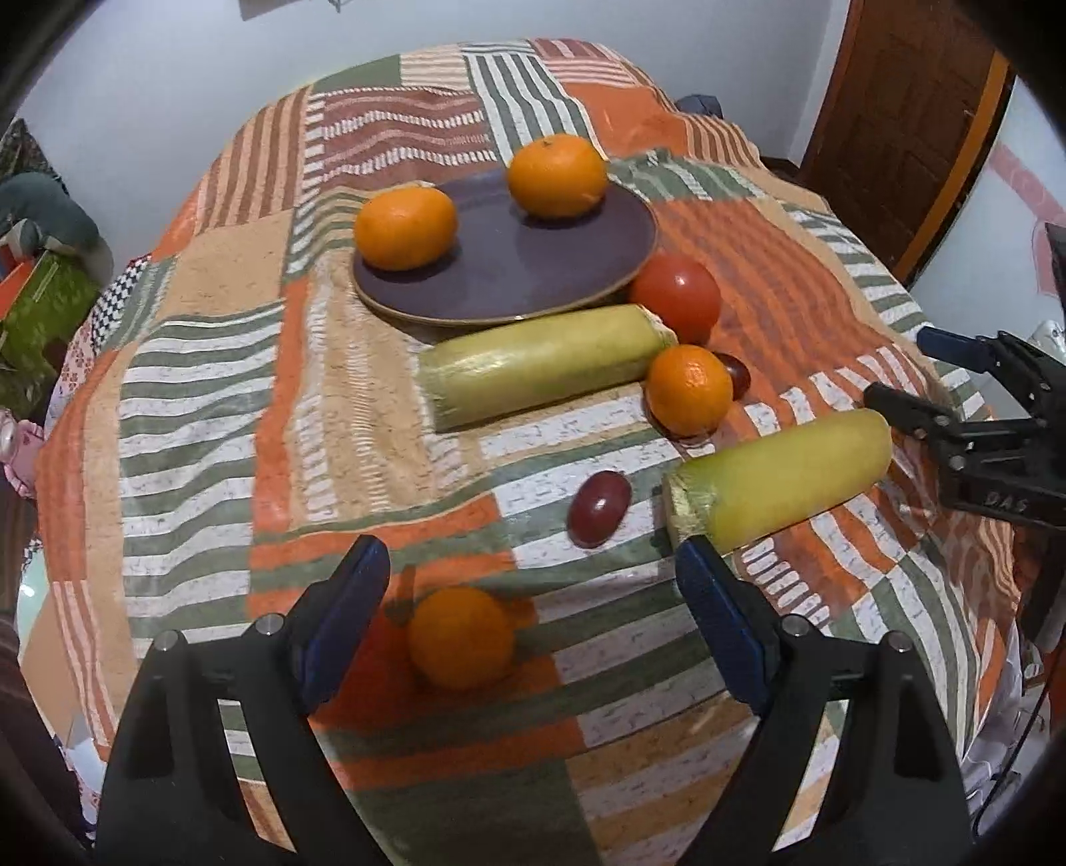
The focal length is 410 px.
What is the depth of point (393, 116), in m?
0.30
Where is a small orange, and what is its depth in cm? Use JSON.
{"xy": [460, 635], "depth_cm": 10.8}
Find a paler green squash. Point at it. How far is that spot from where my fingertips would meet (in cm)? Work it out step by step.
Where the fingertips would meet: pixel (533, 536), depth ≈ 13.1 cm
Paler green squash: pixel (543, 363), depth ≈ 16.2 cm
Forward = object depth − fingertip depth = 16.2 − 13.1 = 3.1 cm
Right of the fingertips ≈ 0.4 cm
Down from the fingertips ≈ -6.1 cm
Straight-line distance = √(forward² + right² + down²) = √(3.1² + 0.4² + (-6.1)²) = 6.9 cm
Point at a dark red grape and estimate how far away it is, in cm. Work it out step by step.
Location: (599, 507)
Edges: (579, 548), (615, 471)
Size in pixels = √((615 − 579)² + (548 − 471)²) = 85 px
True size ≈ 3.1 cm
Distance from the camera = focal length × true size / size in pixels = 410 × 3.1 / 85 = 15.0 cm
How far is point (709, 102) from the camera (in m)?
0.96
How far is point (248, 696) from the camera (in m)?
0.05
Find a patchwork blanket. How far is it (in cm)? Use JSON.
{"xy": [199, 399], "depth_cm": 18.7}
